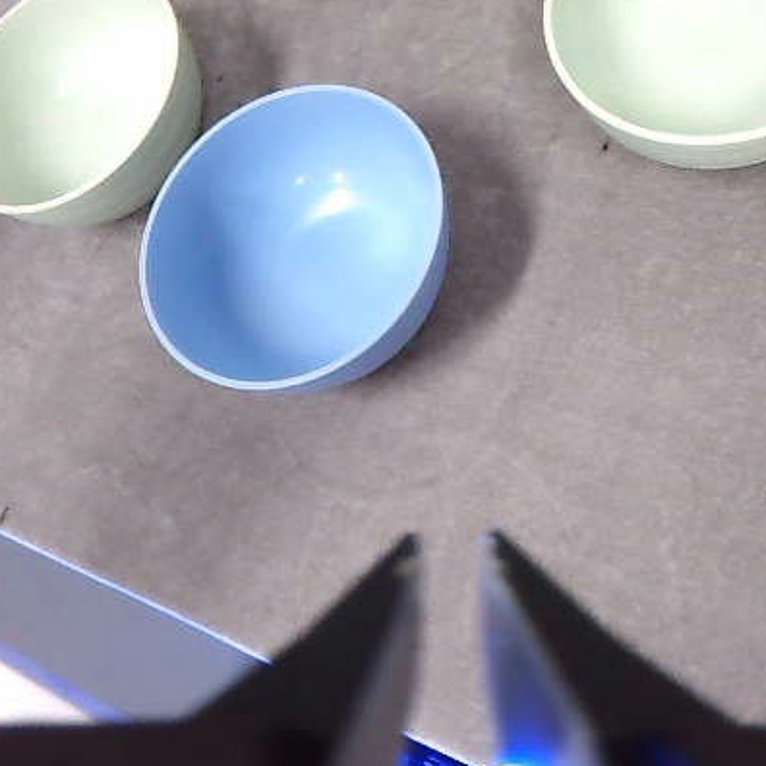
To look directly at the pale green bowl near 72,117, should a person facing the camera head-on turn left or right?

right

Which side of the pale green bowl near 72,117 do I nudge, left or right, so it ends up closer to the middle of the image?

left

